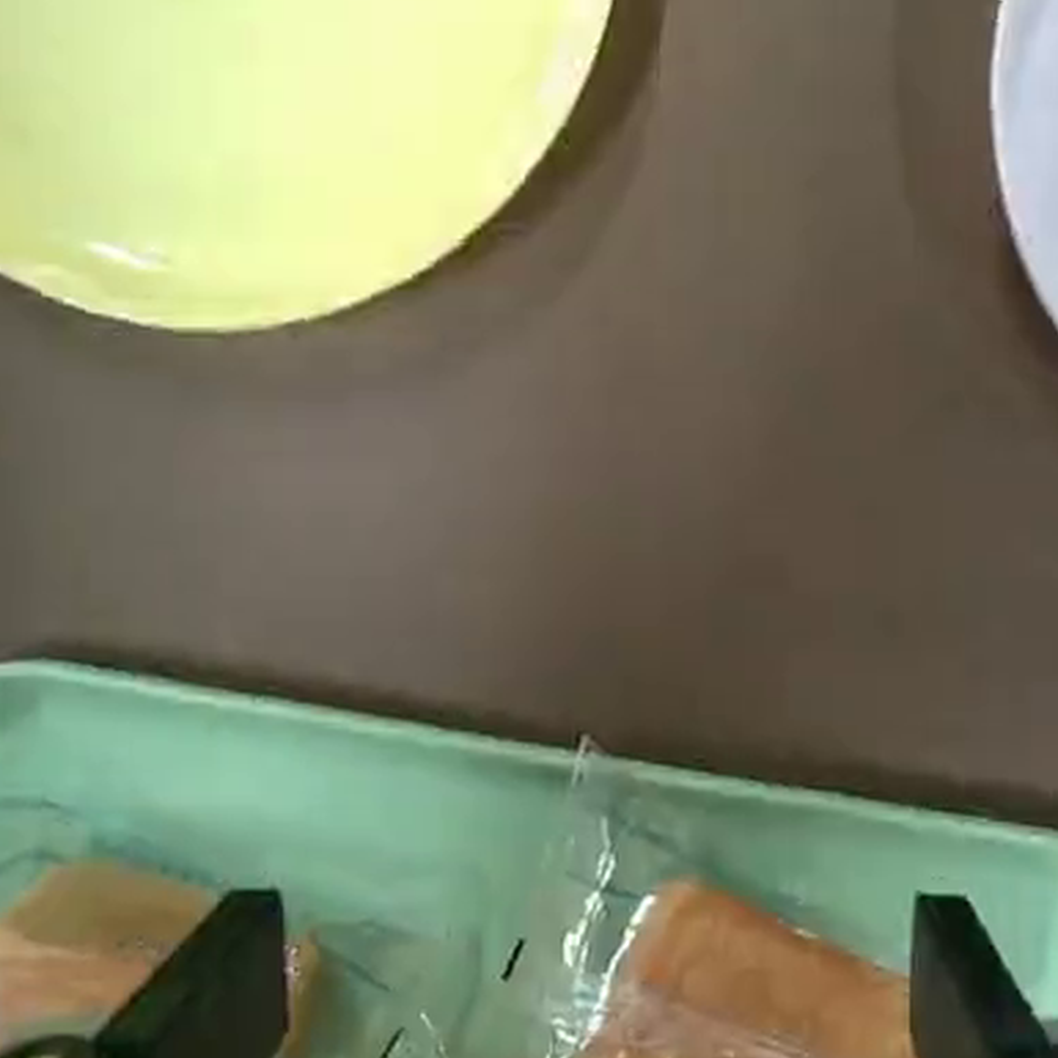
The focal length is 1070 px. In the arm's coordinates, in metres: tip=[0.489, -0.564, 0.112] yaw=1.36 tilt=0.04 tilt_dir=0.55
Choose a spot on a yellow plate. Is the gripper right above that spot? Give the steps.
Yellow plate: pixel (190, 108)
Going straight down, the gripper lands at: (623, 695)
Error right in the image ≈ -0.097 m
Error up in the image ≈ 0.141 m
Image right, in the arm's axes = (cos(yaw), sin(yaw)) = (cos(1.36), sin(1.36)) = (0.209, 0.978)
Image up, in the arm's axes = (-sin(yaw), cos(yaw)) = (-0.978, 0.209)
Move = error right × image right + error up × image up = -0.097 × (0.209, 0.978) + 0.141 × (-0.978, 0.209) = (-0.158, -0.065) m
Target = tip + move = (0.489, -0.564) + (-0.158, -0.065) = (0.331, -0.629) m
Distance to move = √((-0.158)² + (-0.065)²) = 0.171 m
Lined up (within 0.02 m)? 0.171 ≥ 0.02, so no
